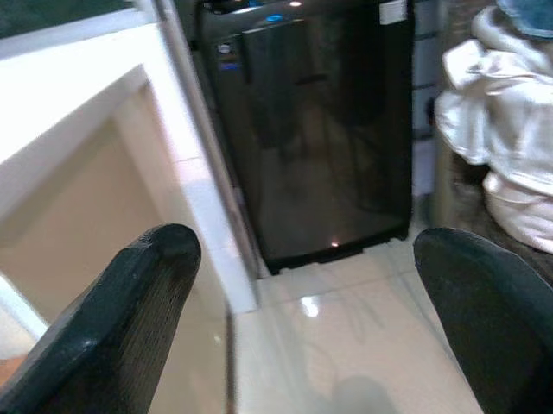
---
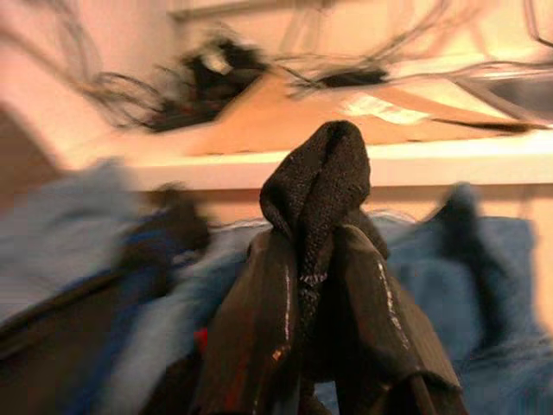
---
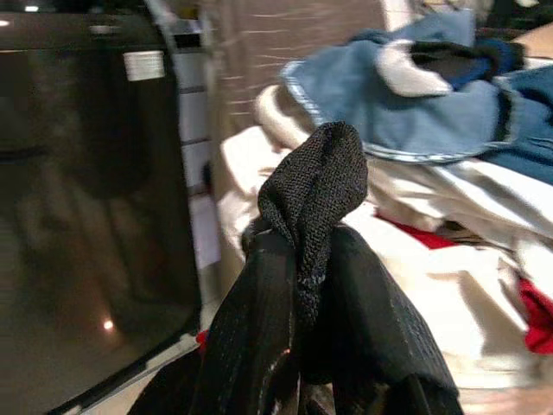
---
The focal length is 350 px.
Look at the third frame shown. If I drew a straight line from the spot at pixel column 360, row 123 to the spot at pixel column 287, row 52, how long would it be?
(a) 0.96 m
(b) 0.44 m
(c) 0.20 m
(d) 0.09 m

(c) 0.20 m

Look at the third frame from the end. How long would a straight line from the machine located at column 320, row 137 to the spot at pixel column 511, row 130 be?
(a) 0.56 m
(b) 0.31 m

(a) 0.56 m

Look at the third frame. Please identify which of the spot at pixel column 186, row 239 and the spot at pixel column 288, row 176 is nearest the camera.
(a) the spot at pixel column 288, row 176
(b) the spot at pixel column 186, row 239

(a) the spot at pixel column 288, row 176

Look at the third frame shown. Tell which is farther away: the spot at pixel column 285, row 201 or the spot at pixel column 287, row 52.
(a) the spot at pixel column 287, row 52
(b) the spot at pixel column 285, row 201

(a) the spot at pixel column 287, row 52

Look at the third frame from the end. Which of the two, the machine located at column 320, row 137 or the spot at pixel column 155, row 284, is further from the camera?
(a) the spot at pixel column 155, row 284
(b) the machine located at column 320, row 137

(b) the machine located at column 320, row 137

